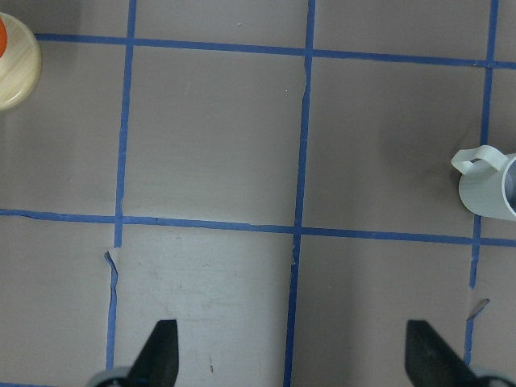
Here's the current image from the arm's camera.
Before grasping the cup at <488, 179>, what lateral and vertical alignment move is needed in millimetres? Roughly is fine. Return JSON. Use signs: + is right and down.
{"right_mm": 249, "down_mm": -47}
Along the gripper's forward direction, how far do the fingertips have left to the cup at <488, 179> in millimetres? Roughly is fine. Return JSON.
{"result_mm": 271}
